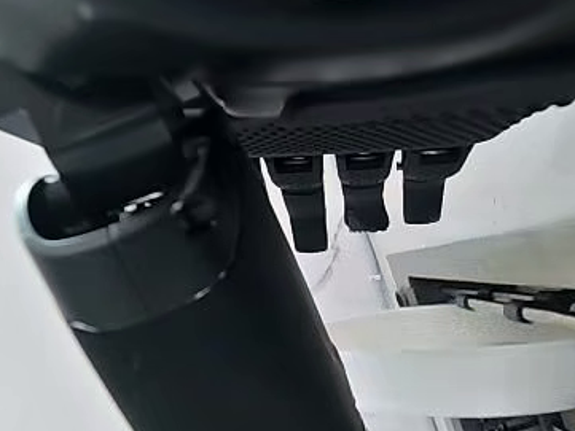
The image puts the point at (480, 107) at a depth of 7.1 centimetres.
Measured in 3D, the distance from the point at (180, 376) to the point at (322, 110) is 4.2 centimetres.
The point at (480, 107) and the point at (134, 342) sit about 6.0 centimetres from each other.
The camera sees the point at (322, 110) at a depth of 6.6 centimetres.
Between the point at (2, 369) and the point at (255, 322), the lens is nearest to the point at (255, 322).
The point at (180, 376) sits 6.8 centimetres from the camera.
